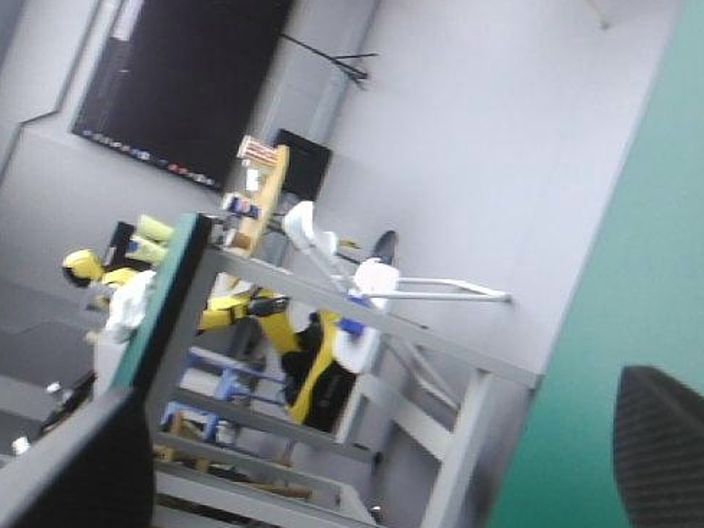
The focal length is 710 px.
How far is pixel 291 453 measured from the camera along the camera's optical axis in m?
3.89

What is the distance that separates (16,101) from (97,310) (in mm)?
3914

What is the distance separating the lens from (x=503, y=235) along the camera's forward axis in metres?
2.82

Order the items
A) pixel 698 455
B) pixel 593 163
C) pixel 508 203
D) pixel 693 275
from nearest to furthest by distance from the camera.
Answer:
pixel 698 455, pixel 693 275, pixel 593 163, pixel 508 203

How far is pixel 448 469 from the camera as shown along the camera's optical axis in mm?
2086

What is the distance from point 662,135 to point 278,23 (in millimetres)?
6062

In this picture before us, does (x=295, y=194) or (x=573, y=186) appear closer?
(x=573, y=186)

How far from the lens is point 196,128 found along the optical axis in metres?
6.14

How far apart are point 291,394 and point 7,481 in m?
3.69

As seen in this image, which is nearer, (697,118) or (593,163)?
(697,118)

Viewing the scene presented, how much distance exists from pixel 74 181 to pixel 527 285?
4552 mm

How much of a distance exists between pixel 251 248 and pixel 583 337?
9.449 feet

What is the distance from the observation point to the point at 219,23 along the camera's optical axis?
242.92 inches

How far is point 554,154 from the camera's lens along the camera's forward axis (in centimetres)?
267.5

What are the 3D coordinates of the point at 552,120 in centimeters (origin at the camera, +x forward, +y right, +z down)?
(279.5, 79.4, -57.3)

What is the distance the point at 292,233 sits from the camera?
254.9 centimetres

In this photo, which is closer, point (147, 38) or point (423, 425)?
point (423, 425)

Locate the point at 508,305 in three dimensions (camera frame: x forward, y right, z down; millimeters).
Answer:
(2593, 574, 153)

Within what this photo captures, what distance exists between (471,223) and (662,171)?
8.316 feet

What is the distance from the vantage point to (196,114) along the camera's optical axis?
6.14 m

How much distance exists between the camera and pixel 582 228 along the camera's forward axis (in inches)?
91.99

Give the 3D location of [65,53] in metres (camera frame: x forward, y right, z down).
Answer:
(5.971, -2.373, -1.750)

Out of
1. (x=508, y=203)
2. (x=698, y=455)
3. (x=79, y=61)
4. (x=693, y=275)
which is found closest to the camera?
(x=698, y=455)
